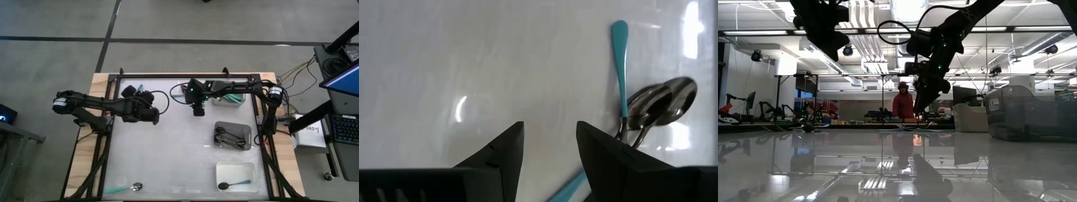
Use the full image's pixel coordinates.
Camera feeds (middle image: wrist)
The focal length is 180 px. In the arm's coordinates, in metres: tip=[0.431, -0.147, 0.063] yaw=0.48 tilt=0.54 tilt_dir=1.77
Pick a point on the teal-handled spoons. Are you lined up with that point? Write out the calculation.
Teal-handled spoons: at (622, 73)
Going straight down, the gripper lands at: (539, 131)
Error right in the image ≈ 0.085 m
Error up in the image ≈ 0.057 m
Image right, in the arm's axes = (cos(yaw), sin(yaw)) = (cos(0.48), sin(0.48)) = (0.887, 0.462)
Image up, in the arm's axes = (-sin(yaw), cos(yaw)) = (-0.462, 0.887)
Move = error right × image right + error up × image up = 0.085 × (0.887, 0.462) + 0.057 × (-0.462, 0.887) = (0.049, 0.090) m
New position = tip + move = (0.431, -0.147) + (0.049, 0.090) = (0.480, -0.057) m
Length of the move = √(0.049² + 0.090²) = 0.102 m
Lined up (within 0.02 m)? 0.102 ≥ 0.02, so no
